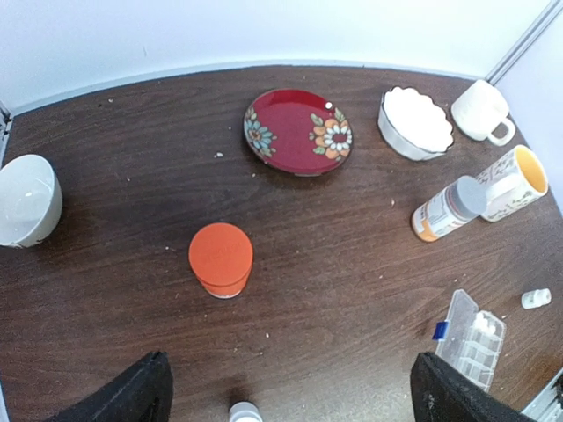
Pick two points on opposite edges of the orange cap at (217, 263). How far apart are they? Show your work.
Real size ≈ 5.2 cm
Opposite edges: (200, 281), (246, 235)
Size in pixels = √((246 − 200)² + (281 − 235)²) = 65 px
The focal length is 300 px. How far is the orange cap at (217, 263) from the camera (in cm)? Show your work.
Distance from the camera = focal length × real size / size in pixels = 300 × 5.2 / 65 = 24.0 cm
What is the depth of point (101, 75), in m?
0.39
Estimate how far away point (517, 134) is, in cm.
58.5
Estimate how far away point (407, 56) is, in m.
0.55
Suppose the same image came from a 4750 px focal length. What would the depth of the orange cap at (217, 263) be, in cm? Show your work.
Distance from the camera = focal length × real size / size in pixels = 4750 × 5.2 / 65 = 380.0 cm
